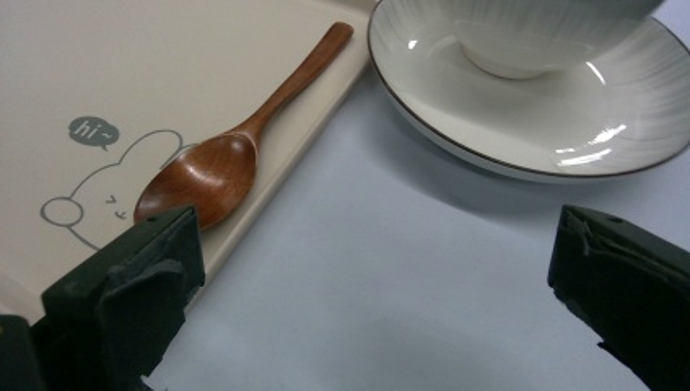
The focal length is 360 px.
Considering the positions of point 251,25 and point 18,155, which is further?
point 251,25

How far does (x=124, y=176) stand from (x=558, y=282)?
194mm

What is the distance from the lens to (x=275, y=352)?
0.462 feet

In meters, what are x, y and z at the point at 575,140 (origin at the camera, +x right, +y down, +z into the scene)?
(0.126, -0.030, 0.193)

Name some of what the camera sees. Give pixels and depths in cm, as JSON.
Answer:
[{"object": "spoon", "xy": [236, 155], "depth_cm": 17.3}]

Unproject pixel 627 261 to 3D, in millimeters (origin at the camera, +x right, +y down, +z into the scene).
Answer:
(54, 13, 67)

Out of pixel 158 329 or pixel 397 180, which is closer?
pixel 158 329

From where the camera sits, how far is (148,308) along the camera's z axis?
0.216 ft

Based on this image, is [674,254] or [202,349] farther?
[202,349]

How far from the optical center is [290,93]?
0.205 meters

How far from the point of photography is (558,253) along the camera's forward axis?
8.4cm

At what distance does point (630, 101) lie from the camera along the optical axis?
204 millimetres

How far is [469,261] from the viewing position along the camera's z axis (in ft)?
0.535

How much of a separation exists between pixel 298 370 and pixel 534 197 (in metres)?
0.141

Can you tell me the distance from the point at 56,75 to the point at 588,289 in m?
0.292

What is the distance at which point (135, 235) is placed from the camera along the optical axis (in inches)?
2.80

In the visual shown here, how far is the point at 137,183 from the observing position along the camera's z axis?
18.0cm

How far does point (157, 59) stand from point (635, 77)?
29.9cm
